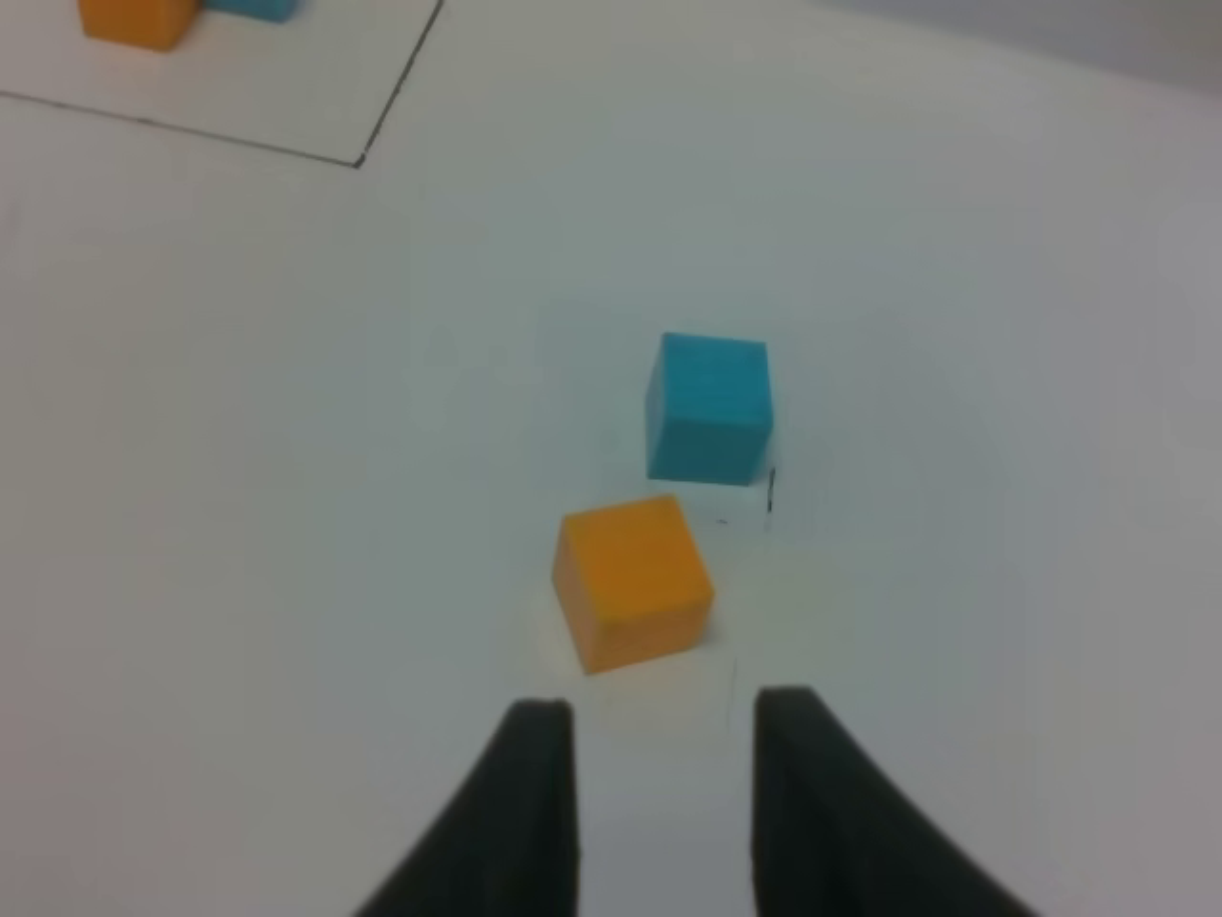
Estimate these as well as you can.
width (the orange cube near (631, 583)) - 5.0 centimetres.
front-most of the drawn rectangle near (359, 161), the blue cube near (707, 405) - The blue cube.
